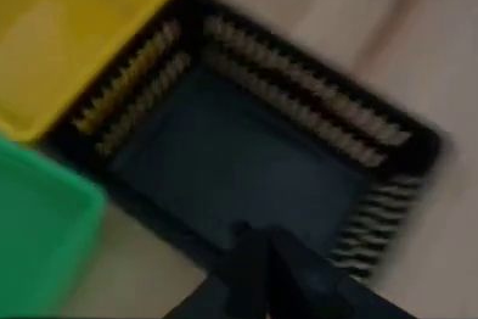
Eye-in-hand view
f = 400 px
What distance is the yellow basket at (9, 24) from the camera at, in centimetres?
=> 24.4 centimetres
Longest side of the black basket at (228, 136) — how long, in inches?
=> 6.3 inches
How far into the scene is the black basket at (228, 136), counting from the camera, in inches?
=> 9.1 inches
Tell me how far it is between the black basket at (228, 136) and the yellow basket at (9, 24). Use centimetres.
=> 15.5 centimetres
